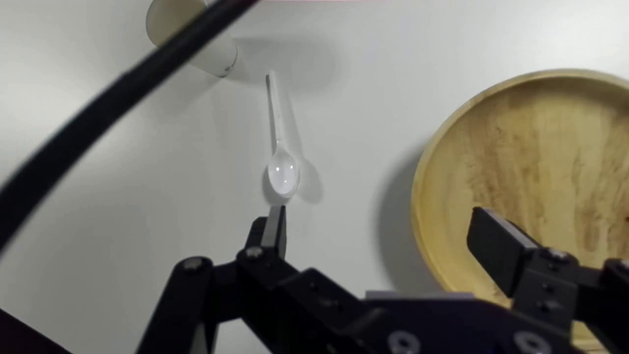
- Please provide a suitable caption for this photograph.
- A black gripper hovers over tableware on a white surface.
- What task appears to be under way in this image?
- The gripper appears to be working with tableware, possibly preparing to pick up an item.
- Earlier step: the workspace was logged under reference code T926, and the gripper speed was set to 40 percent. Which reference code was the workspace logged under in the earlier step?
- T926
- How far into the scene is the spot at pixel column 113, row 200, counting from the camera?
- about 0.494 m
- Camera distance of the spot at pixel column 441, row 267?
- about 0.343 m
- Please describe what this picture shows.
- A black gripper is positioned above a white surface that holds a white spoon, a pale cup-like object and a round wooden bowl or plate.
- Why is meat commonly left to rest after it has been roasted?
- Resting helps the meat retain its juices when it is carved.
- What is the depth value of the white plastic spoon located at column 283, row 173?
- about 0.431 m
